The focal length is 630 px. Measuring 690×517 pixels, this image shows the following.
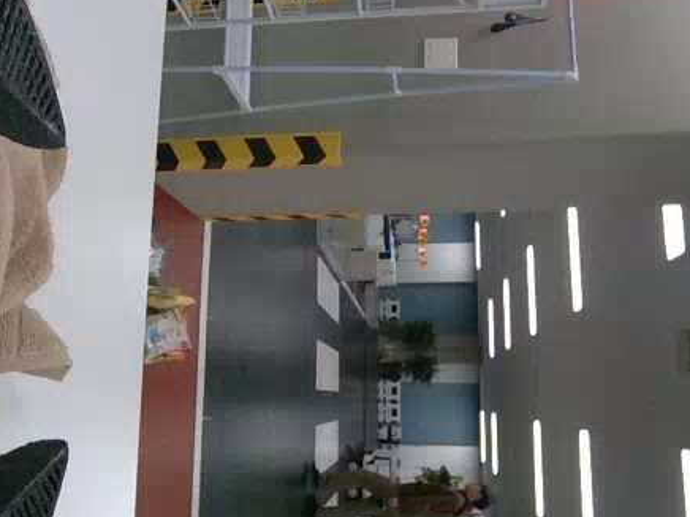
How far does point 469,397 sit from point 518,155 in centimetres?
903.7

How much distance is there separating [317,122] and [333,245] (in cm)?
520.8

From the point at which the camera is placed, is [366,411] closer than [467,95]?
No

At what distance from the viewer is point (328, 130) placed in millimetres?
2310

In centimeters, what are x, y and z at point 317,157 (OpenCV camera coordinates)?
(-10.5, -37.1, 231.5)

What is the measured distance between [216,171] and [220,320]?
4.021 ft

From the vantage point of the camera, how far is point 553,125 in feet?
7.214

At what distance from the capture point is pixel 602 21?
2266 mm

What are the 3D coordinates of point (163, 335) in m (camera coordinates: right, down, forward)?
(-0.596, 0.256, 2.010)

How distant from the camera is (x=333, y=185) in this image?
260.3 centimetres

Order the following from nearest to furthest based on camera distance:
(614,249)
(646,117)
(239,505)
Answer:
(646,117), (239,505), (614,249)

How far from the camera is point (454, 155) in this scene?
230.1cm

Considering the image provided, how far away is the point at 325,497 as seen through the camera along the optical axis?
6897 millimetres

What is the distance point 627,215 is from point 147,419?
13.346 feet

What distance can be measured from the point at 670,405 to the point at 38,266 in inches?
178.56

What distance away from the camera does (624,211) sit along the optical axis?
5057mm

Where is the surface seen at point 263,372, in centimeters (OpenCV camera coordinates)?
(-58.6, 82.0, 441.2)

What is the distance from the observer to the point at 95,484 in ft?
1.574

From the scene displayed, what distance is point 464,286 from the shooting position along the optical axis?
10.758 metres

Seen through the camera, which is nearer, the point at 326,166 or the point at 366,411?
the point at 326,166

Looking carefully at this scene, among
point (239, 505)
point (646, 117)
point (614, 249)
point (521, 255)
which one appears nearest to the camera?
point (646, 117)

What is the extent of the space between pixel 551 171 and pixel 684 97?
49.8cm

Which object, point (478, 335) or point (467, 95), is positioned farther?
point (478, 335)
